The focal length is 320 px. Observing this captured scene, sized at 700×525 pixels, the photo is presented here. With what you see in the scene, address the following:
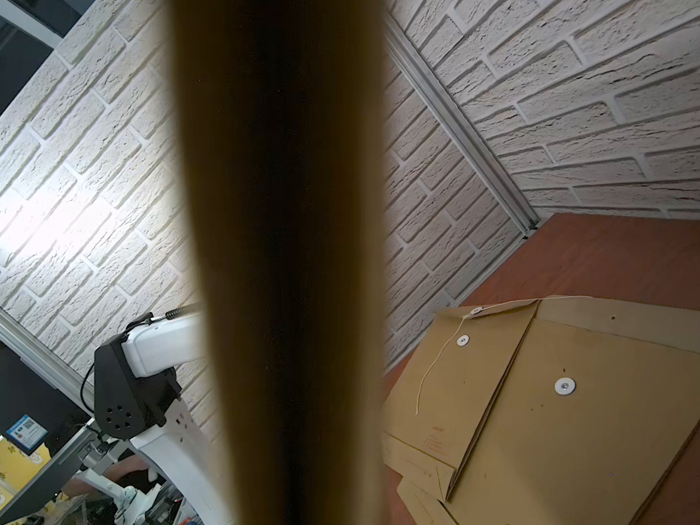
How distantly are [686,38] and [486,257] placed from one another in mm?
505

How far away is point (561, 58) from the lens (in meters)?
0.463

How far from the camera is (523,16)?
462 millimetres

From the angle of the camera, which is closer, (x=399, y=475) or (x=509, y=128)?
(x=399, y=475)

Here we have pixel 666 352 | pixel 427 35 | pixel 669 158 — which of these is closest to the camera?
pixel 666 352

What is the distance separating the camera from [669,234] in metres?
0.485

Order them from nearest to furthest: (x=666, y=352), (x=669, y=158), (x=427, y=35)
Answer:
(x=666, y=352), (x=669, y=158), (x=427, y=35)

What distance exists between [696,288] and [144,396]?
2.251 feet

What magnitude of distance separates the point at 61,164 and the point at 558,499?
99.6cm

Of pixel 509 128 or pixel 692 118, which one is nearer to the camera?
pixel 692 118

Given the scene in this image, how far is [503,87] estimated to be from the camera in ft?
1.927

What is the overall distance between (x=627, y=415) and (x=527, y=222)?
1.661ft

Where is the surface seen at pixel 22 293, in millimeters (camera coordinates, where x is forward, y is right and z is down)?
(686, -754, 68)

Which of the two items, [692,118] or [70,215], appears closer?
[692,118]

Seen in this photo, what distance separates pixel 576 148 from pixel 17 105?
1.083 metres

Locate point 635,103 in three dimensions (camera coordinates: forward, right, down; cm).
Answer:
(43.0, 35.6, -18.6)

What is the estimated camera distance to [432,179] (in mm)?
765

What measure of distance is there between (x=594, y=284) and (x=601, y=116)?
22.5 cm

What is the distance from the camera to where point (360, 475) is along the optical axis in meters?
0.077

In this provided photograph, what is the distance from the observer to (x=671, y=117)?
412 mm

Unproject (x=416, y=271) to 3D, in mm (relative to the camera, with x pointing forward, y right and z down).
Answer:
(788, 156, 21)

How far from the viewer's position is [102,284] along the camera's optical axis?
707 mm

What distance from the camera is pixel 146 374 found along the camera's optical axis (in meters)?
0.398
